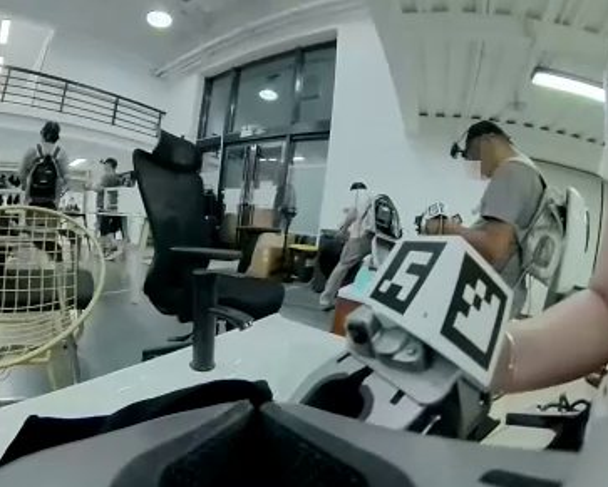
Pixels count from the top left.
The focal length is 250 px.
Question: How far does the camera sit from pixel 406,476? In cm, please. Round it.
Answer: 5 cm

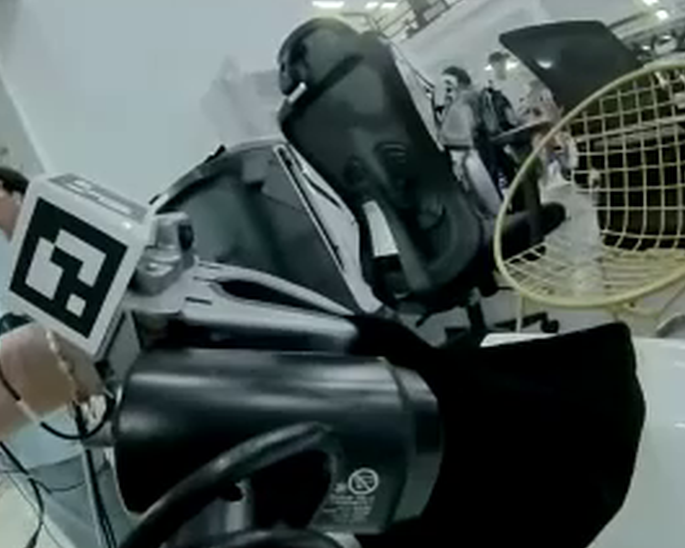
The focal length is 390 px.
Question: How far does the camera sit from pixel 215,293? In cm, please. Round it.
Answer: 21 cm

